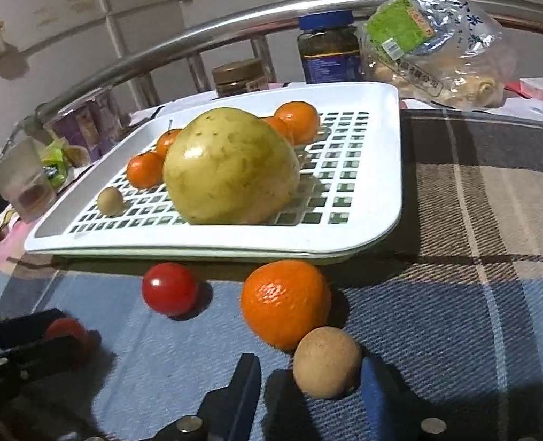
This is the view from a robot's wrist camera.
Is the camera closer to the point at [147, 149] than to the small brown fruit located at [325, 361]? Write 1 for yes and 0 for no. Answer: 0
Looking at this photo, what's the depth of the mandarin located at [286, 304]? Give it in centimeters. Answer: 12.4 cm.
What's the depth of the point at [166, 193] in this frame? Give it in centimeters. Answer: 27.2 cm.
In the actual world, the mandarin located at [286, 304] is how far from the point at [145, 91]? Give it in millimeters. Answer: 717 mm.
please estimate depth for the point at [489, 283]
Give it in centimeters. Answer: 13.4 cm.
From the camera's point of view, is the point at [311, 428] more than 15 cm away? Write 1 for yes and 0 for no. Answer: 0
